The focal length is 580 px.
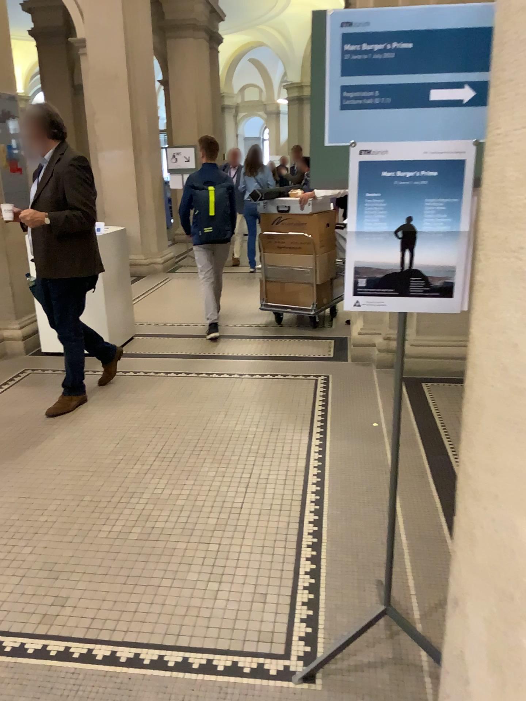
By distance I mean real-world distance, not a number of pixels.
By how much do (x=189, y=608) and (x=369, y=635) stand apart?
0.62 meters

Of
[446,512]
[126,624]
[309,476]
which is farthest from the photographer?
[309,476]

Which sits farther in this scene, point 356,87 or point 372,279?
point 372,279

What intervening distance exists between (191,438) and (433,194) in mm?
2246

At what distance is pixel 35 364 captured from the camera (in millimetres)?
4742

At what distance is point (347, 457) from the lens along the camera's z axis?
3.06 m

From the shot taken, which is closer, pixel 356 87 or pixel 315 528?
pixel 356 87

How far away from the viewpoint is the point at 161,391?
4031 mm

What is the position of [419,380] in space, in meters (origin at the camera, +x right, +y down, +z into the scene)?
(1.09, 0.23, 4.09)

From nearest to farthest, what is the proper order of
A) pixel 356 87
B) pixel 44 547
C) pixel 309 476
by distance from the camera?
1. pixel 356 87
2. pixel 44 547
3. pixel 309 476

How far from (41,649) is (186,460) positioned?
1.29 metres

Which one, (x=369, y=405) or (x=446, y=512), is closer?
(x=446, y=512)

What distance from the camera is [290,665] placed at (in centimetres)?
179

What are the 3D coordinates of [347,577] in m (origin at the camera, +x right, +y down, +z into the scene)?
(0.31, 0.86, 2.18)

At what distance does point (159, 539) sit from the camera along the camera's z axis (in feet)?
7.95

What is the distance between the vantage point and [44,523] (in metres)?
2.55

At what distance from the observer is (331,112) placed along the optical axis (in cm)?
141

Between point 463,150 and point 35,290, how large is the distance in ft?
9.82

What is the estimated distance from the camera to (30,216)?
143 inches

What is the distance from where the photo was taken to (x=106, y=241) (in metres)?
4.74

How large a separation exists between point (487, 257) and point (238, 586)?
1.73 m

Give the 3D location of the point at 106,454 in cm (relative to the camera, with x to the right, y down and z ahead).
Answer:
(-85, 57, 314)

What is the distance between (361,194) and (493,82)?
702mm
